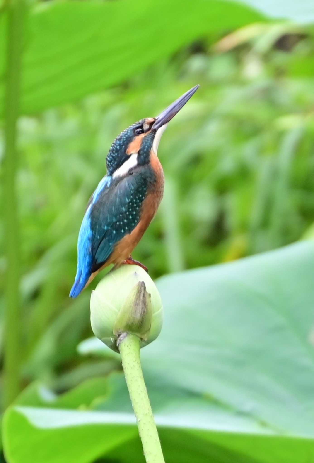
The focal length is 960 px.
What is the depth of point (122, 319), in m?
0.549
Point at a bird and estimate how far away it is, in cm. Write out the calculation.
Location: (124, 197)
Edge pixels: (76, 296), (195, 86)
Size in pixels = sqrt((195 - 76)**2 + (296 - 86)**2) = 241 px
True size ~ 15.3 cm
Depth = focal length * true size / size in pixels = 960 * 15.3 / 241 = 60.9 cm
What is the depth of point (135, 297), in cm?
55.8
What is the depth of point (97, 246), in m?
0.604
